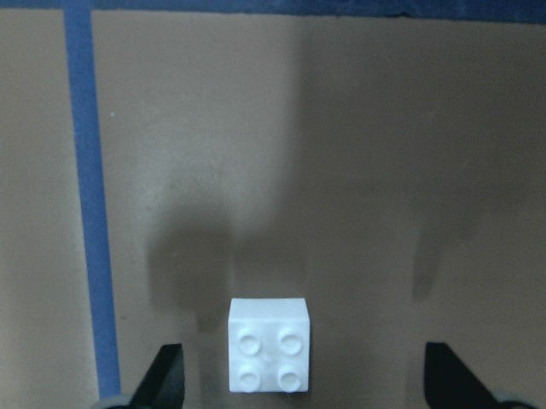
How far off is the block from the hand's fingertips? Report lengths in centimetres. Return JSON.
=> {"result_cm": 1.6}
